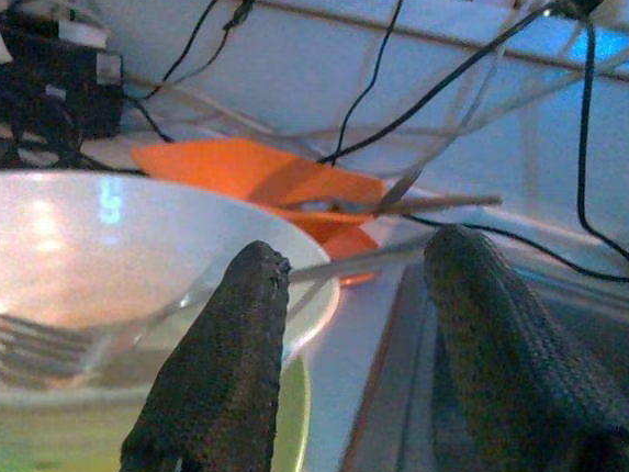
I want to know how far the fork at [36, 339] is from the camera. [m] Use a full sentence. The distance from the camera to the fork at [36, 339] is 0.170 m.
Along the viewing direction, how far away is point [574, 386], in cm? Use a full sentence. The range from the camera to point [574, 386] is 5.6 cm.
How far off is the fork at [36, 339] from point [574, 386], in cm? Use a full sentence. Point [574, 386] and the fork at [36, 339] are 18.2 cm apart.
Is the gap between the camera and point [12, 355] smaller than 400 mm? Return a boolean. True
